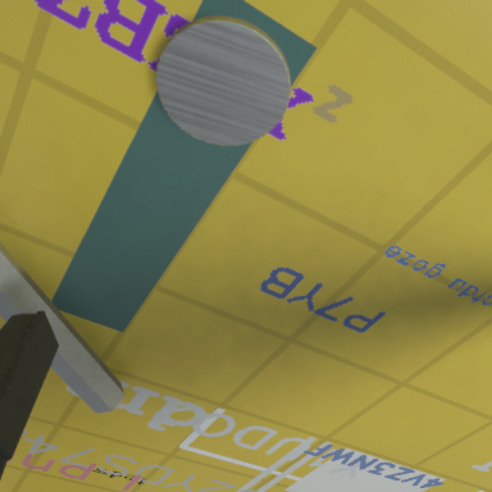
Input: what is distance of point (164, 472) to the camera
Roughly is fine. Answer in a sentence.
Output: Point (164, 472) is at a depth of 17 centimeters.
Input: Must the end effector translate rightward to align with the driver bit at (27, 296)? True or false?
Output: false
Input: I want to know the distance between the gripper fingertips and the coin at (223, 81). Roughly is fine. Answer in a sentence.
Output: Right now, the coin at (223, 81) is 5 centimeters from the gripper tips.
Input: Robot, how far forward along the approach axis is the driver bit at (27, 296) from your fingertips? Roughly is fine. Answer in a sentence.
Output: In the pointing direction, the distance still to close between the jaws and the driver bit at (27, 296) is 1 centimeter.
